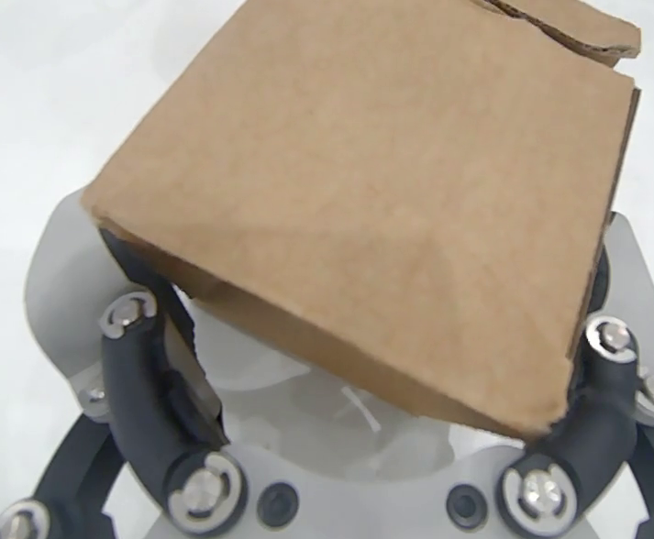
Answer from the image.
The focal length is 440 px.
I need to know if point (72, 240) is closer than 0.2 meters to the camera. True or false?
True
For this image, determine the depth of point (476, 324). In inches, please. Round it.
Around 3 inches
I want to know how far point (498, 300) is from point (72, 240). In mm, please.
Around 79 millimeters
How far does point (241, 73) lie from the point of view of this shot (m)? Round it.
Around 0.08 meters
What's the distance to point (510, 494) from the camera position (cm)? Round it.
Around 6 centimeters
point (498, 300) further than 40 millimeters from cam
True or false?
True
